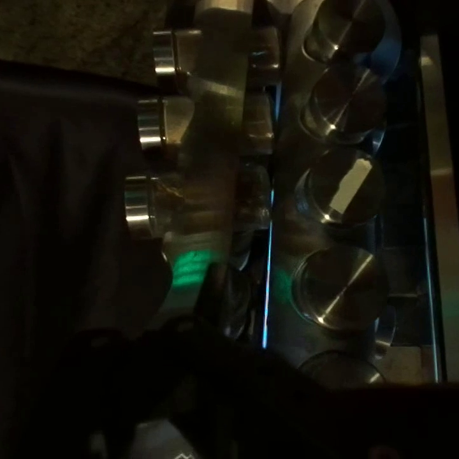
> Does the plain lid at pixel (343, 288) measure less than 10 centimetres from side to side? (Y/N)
Y
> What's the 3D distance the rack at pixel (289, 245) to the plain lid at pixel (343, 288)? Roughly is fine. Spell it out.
five centimetres
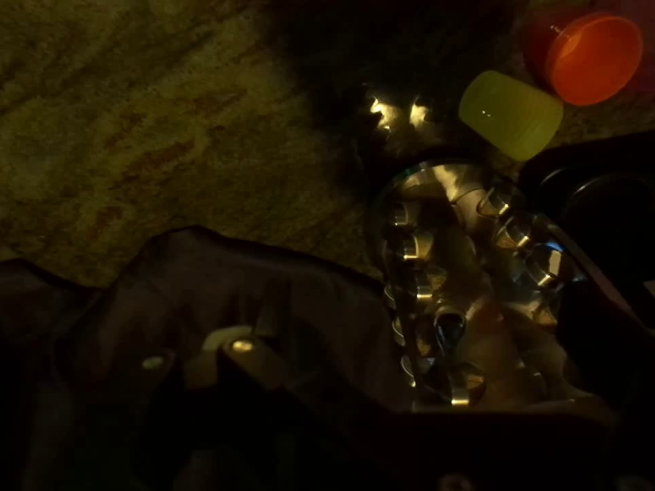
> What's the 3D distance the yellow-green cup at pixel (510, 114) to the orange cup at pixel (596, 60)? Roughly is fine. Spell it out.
nine centimetres
